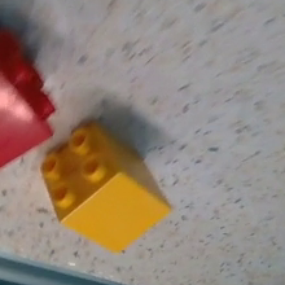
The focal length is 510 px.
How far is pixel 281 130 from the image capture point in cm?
25.5

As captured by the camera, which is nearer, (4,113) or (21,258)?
(4,113)

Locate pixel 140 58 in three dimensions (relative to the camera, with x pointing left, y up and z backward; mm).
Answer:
(1, 32, -194)

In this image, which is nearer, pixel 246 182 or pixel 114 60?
pixel 114 60

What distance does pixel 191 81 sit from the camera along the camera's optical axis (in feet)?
0.69

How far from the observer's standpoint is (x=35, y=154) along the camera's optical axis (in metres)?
0.20

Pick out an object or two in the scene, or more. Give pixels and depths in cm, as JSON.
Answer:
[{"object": "yellow lego", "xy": [104, 188], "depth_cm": 18.6}]

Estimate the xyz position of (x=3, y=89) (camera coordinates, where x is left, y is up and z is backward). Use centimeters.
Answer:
(4.0, 1.5, -14.2)

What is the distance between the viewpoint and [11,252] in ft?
0.78

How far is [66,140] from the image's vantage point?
20.6 centimetres

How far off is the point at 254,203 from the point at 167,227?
0.172ft

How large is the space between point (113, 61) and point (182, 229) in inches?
4.84

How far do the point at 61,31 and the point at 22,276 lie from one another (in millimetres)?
149

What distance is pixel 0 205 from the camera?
0.21 m

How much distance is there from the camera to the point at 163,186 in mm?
249

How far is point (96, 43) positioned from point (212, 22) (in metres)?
0.05

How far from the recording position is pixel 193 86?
0.21m

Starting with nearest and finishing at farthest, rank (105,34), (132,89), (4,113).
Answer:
(4,113) < (105,34) < (132,89)
